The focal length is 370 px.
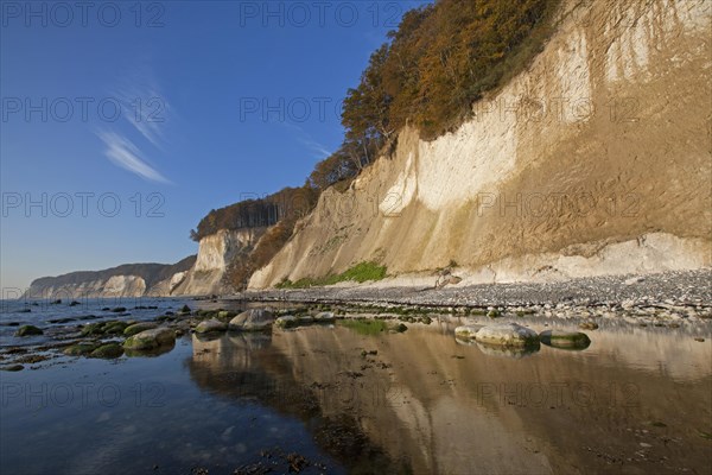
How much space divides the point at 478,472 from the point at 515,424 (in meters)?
1.22

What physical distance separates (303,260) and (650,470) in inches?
2028

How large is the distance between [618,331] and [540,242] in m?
11.3

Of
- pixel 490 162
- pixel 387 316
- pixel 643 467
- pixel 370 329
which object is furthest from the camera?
pixel 490 162

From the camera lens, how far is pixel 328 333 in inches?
511

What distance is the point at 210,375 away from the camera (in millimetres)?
7492

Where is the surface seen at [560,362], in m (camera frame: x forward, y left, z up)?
(6.77, -3.76, -2.30)

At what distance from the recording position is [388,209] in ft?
127

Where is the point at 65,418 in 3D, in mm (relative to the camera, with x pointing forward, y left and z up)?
(5391, 4242, -2646)

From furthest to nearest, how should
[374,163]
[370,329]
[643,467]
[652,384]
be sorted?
[374,163] > [370,329] > [652,384] > [643,467]

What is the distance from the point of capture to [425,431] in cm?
429

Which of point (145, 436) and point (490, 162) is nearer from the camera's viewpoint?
point (145, 436)

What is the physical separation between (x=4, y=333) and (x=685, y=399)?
25.3 metres

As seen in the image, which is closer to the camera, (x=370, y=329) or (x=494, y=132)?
(x=370, y=329)

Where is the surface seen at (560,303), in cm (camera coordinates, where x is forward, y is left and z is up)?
(1350, -750, -241)

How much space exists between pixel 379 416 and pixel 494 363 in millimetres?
3211

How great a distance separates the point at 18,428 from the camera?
5.01 m

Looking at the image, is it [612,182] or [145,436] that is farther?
[612,182]

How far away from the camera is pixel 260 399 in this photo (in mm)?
5844

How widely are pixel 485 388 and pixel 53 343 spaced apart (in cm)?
1507

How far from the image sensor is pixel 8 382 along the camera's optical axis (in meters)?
7.59

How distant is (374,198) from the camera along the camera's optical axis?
43.8 m

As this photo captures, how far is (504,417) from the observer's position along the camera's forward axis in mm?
4531
